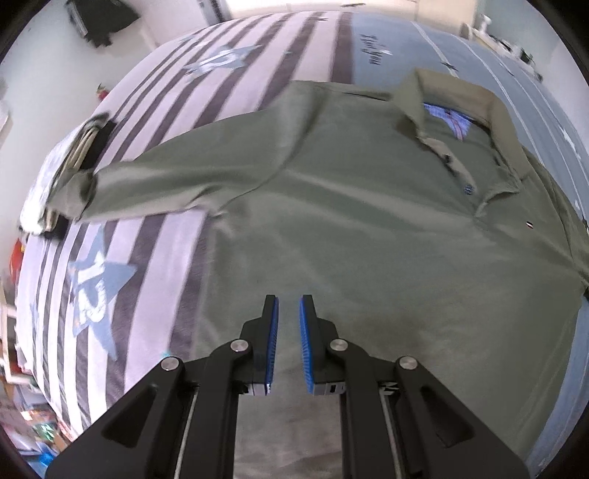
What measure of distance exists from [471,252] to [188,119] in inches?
16.73

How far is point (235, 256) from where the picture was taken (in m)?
0.20

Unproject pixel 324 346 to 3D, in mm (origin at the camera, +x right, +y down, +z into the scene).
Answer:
(13, 38, 82)

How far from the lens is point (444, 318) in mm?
154

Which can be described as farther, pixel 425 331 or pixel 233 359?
pixel 425 331

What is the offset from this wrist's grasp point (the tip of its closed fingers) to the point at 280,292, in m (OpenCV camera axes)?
(-0.009, 0.001, 0.054)

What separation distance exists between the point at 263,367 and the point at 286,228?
142 millimetres

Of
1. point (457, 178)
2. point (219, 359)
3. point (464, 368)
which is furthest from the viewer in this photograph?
point (457, 178)

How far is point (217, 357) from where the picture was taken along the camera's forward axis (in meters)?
0.07

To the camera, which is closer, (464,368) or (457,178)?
(464,368)

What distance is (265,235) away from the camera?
20.1 cm

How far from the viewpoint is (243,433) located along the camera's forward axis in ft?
0.50

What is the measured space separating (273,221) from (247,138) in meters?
0.12

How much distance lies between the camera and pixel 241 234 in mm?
205

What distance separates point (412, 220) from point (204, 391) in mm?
199

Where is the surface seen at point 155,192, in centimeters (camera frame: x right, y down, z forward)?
(-17.1, -7.0, 24.0)

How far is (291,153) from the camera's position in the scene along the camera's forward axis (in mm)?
220

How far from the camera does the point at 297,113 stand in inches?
8.99

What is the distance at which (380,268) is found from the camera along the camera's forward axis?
17.8cm

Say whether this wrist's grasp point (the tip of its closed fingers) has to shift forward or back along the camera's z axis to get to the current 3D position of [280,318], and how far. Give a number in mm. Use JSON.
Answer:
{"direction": "forward", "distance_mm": 47}

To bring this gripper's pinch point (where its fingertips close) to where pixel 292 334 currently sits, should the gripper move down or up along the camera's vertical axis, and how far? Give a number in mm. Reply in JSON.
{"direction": "down", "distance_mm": 34}

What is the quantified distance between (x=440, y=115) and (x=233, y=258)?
0.31 m

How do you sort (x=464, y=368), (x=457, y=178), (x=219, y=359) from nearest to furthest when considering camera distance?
1. (x=219, y=359)
2. (x=464, y=368)
3. (x=457, y=178)

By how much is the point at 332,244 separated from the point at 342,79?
269mm

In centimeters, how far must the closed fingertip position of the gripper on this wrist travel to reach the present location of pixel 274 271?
6.3

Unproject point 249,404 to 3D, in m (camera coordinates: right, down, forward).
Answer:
(-0.038, 0.136, 0.161)
